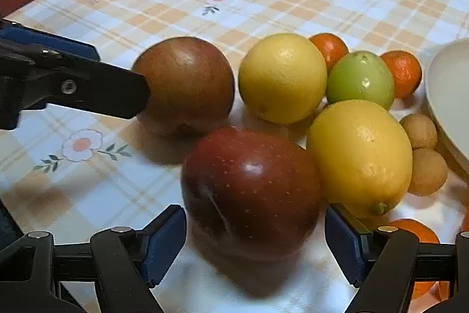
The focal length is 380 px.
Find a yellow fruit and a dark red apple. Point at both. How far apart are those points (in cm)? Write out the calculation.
Yellow fruit: pixel (282, 75), depth ≈ 21.9 cm
Dark red apple: pixel (251, 188), depth ≈ 13.1 cm
Gap across the image ≈ 5.3 cm
Depth gap = 21.9 - 13.1 = 8.8 cm
Distance = √(gap across the image² + depth gap²) = √(5.3² + 8.8²) = 10.3 cm
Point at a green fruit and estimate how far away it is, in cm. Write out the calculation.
Position in the image: (361, 75)
Opposite edges: (329, 75), (393, 82)
Span in pixels = √((393 - 329)² + (82 - 75)²) = 64 px
Real span ≈ 4.1 cm
Distance = focal length × real span / span in pixels = 380 × 4.1 / 64 = 24.3 cm
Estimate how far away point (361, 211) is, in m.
0.172
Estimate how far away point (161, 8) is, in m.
0.378
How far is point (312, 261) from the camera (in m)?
0.179
